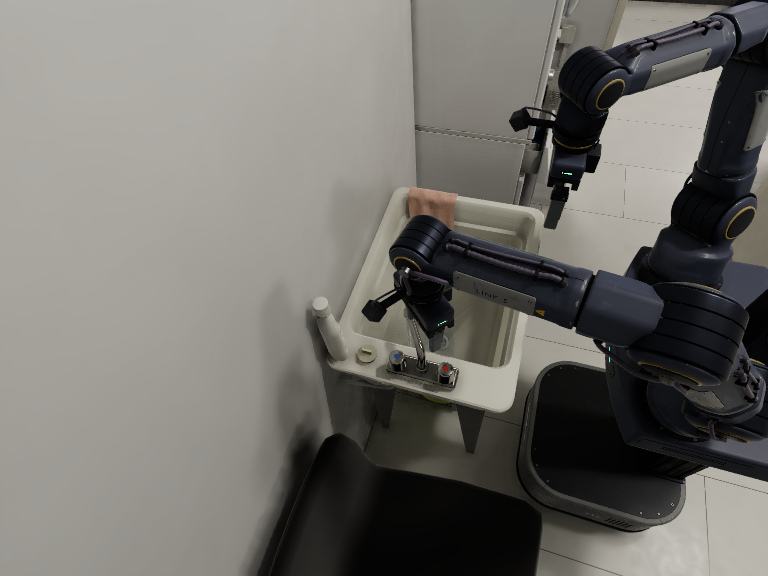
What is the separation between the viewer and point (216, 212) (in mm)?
577

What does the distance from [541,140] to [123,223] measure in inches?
57.78

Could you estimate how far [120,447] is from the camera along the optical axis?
1.647 ft

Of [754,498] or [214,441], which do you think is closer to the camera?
[214,441]

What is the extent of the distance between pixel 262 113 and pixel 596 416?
142.0 cm

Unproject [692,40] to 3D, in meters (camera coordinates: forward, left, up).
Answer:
(0.611, -0.417, 0.335)

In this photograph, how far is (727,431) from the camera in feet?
2.163

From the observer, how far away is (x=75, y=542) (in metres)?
0.469

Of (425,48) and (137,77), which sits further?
(425,48)

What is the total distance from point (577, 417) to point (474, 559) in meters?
0.621

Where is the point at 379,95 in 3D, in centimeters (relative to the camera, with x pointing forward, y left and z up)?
(107.8, 1.1, 45.9)

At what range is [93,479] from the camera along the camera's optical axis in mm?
474

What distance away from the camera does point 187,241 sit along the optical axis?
0.536 metres

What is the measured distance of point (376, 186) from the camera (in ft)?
3.960

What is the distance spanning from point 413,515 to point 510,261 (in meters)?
0.936

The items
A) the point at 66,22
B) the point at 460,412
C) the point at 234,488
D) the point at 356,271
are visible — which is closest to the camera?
the point at 66,22

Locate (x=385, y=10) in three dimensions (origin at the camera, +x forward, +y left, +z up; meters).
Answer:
(0.998, -0.003, 0.613)

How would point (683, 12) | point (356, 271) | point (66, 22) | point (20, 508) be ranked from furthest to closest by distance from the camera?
point (683, 12)
point (356, 271)
point (20, 508)
point (66, 22)

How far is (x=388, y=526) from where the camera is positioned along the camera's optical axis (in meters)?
1.196

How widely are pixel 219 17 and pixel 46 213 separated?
296 millimetres

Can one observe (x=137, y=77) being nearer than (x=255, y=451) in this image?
Yes

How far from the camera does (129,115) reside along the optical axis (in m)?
0.423

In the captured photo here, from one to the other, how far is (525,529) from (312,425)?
60.9cm
